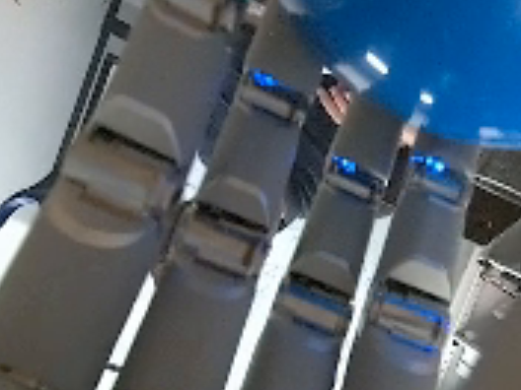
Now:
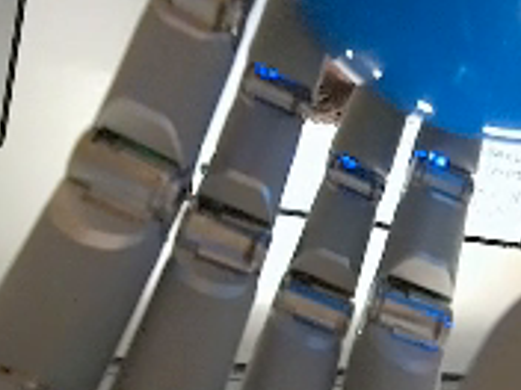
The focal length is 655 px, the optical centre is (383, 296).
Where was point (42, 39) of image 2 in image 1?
out of view
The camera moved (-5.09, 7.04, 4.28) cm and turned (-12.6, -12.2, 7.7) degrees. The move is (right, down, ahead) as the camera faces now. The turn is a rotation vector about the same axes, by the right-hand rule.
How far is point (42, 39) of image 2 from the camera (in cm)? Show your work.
Same point in image 1: out of view, so can't triangulate
Estimated depth ≈ 192.5 cm
